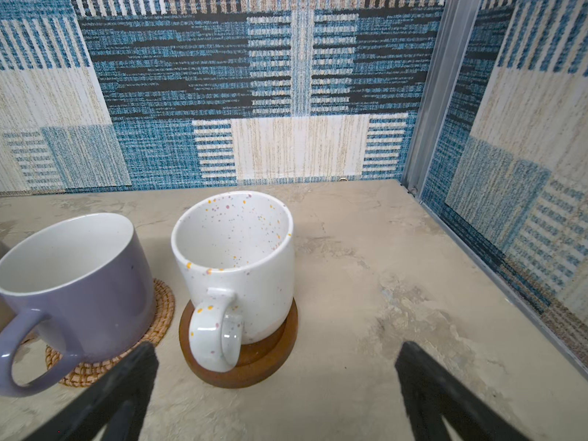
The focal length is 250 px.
Out of the spot at pixel x=478, y=418 and the speckled white mug @ x=233, y=259, which is closer in?
The spot at pixel x=478, y=418.
Out of the spot at pixel x=40, y=359 and the spot at pixel x=81, y=348, which is closer in?
The spot at pixel x=81, y=348.
Out of the spot at pixel x=559, y=224 and the spot at pixel x=132, y=402, which is closer in?
The spot at pixel x=132, y=402.
Out of the spot at pixel x=308, y=25 and the spot at pixel x=423, y=284, which is closer in?
The spot at pixel x=423, y=284.
Between the spot at pixel x=132, y=402 and the speckled white mug @ x=233, y=259, what's the distance? In inches, please. A rough figure will do.
About 7 inches.
